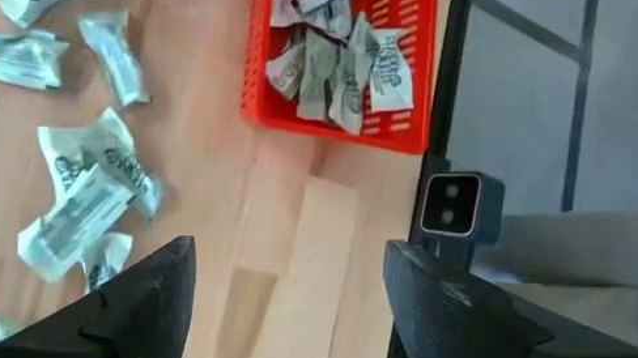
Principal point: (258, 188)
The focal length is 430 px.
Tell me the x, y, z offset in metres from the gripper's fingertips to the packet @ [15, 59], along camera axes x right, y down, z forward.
-0.135, -0.085, 0.106
